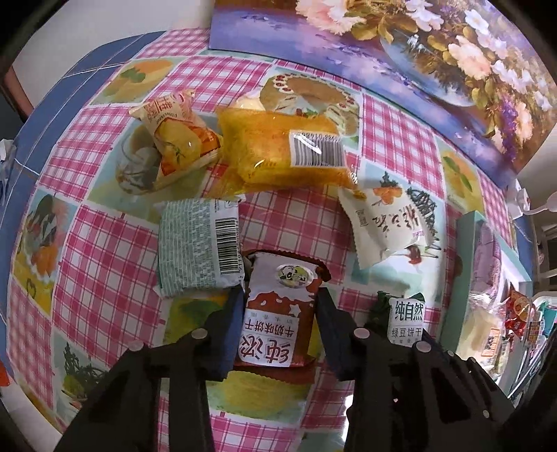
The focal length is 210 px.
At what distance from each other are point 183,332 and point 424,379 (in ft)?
0.462

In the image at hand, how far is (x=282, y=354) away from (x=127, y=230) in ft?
0.470

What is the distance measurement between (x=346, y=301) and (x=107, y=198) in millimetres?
217

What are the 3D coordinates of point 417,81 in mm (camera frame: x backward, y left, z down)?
(-181, -188, -212)

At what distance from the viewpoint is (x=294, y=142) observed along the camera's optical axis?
0.393ft

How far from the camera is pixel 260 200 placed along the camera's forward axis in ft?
0.523

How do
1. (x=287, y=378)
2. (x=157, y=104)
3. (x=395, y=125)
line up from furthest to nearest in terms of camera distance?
1. (x=395, y=125)
2. (x=157, y=104)
3. (x=287, y=378)

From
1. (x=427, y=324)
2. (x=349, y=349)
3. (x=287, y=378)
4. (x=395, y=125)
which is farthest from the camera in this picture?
(x=395, y=125)

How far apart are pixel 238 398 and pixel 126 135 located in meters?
0.257

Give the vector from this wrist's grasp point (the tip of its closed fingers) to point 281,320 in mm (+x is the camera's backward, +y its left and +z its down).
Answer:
(21, -3, 9)

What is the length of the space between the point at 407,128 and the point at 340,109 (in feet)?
0.325

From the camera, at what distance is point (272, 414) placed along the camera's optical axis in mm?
119

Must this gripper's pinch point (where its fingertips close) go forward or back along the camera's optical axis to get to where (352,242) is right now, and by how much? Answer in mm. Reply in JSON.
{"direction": "forward", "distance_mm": 30}

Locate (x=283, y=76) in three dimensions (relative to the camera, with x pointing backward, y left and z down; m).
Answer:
(-0.201, -0.008, -0.194)

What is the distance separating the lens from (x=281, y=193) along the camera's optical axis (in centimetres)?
16.3

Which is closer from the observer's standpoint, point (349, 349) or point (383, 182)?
point (349, 349)

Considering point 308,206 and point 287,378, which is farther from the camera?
point 308,206

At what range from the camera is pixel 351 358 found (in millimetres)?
67

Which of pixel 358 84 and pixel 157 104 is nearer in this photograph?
pixel 157 104

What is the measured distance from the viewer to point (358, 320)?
0.480 ft

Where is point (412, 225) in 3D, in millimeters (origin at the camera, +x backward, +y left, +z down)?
(-151, -111, -11)

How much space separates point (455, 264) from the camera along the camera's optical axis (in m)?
0.171

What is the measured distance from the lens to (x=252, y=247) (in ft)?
0.490

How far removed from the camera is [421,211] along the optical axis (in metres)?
0.182

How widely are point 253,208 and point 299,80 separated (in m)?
0.179

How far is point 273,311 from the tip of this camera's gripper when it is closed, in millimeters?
21

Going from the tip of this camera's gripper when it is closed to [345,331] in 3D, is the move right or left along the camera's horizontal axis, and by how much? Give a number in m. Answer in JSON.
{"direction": "right", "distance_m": 0.029}
